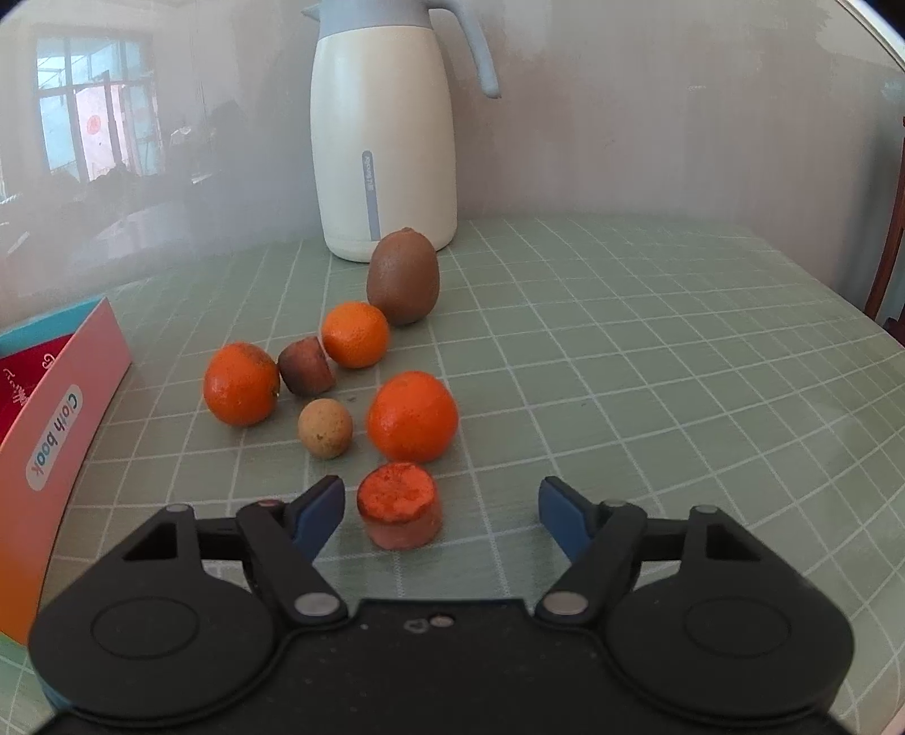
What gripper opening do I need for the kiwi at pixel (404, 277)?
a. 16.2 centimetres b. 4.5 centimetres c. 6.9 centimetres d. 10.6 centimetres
b
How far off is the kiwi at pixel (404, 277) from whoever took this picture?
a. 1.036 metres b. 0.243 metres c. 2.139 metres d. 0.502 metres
b
